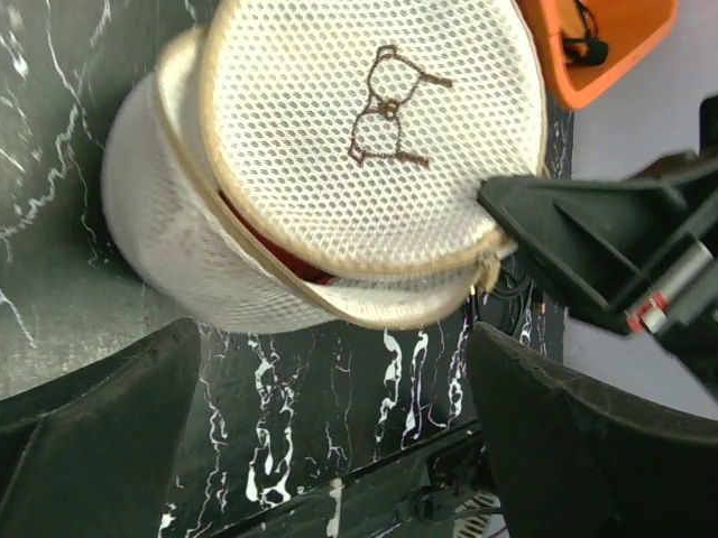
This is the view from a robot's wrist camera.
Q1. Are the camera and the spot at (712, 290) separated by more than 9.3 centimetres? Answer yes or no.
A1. Yes.

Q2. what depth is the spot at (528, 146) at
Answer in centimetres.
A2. About 22.8 centimetres.

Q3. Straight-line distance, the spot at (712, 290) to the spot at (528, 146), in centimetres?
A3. About 10.1 centimetres.

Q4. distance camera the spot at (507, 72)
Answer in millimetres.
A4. About 220 millimetres.

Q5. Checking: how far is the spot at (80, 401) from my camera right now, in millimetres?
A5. About 82 millimetres.

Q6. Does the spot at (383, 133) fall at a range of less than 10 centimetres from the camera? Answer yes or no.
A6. No.

